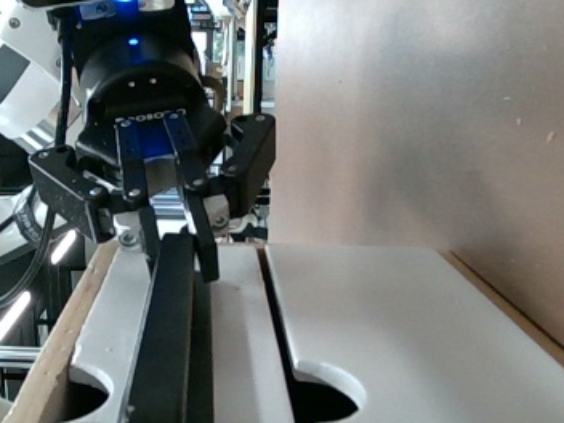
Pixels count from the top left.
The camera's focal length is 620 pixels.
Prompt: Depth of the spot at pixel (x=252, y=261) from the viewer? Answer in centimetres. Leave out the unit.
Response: 31.4

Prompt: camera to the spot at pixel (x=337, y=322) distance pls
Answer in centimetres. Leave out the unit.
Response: 24.7

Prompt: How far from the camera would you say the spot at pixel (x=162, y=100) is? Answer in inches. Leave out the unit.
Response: 12.4

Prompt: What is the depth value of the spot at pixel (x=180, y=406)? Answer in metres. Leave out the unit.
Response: 0.129

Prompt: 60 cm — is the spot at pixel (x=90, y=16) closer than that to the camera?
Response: yep

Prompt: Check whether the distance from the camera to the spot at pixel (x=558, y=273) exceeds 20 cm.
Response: yep

